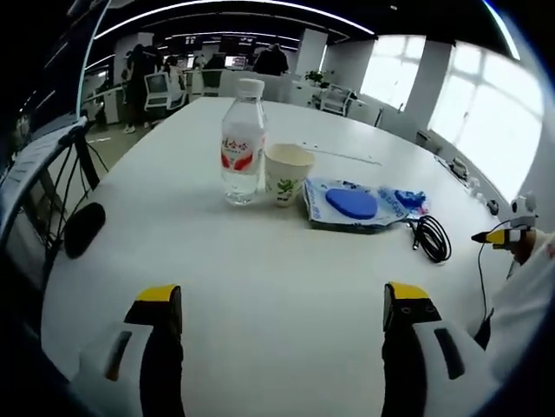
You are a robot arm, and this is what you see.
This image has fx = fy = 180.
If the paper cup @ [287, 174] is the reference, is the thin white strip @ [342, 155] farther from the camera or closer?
farther

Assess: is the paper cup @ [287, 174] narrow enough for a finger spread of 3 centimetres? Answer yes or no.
no

